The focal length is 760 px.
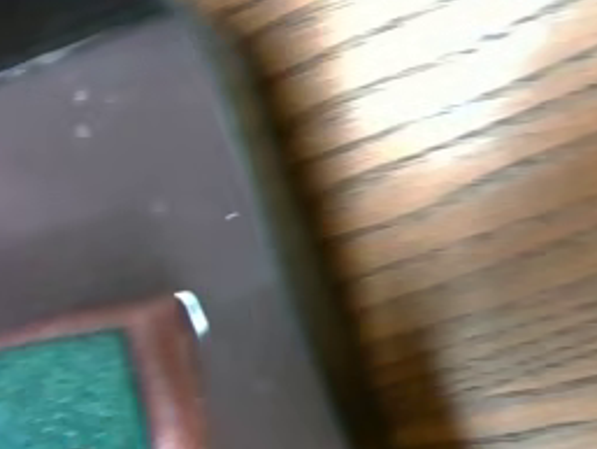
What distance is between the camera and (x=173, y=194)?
18.8 cm

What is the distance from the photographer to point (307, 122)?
17.7cm

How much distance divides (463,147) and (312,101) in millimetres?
36

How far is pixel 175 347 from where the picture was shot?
0.190 m

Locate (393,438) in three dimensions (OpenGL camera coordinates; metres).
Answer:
(0.024, -0.052, -0.185)

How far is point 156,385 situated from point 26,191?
0.060 metres

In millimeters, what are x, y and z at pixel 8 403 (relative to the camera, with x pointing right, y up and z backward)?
(-60, -38, -176)

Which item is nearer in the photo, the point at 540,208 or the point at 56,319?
the point at 540,208

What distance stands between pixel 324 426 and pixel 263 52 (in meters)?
0.090

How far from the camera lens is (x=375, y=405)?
184 mm

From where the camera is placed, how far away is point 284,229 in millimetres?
156

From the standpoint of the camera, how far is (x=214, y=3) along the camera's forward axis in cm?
17.9

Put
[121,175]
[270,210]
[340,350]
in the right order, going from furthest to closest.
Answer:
1. [121,175]
2. [340,350]
3. [270,210]

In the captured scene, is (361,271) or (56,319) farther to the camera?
(56,319)

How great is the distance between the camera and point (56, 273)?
0.202 meters

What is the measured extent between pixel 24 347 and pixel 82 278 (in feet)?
0.094

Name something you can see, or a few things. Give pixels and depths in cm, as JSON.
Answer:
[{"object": "sponge", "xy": [31, 417], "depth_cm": 17.5}]

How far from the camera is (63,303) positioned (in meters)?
0.203
